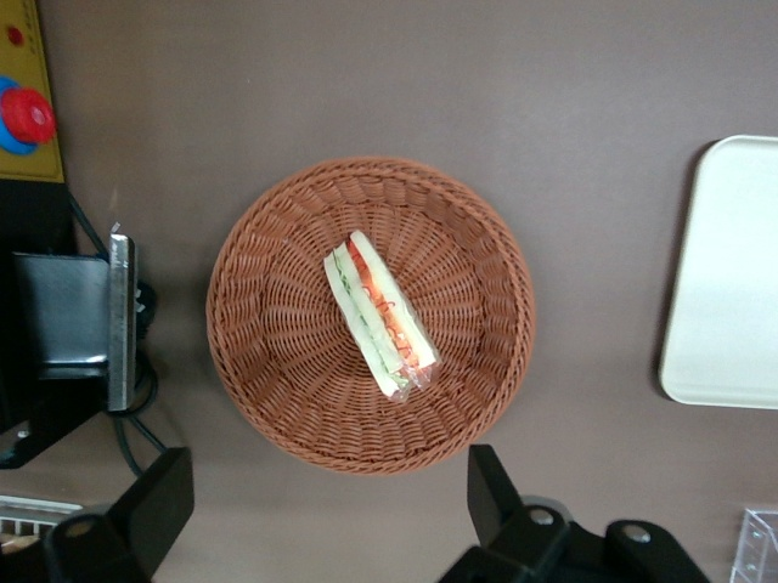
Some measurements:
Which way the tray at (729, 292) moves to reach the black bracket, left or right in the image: left.
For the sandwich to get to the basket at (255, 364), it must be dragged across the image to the left.
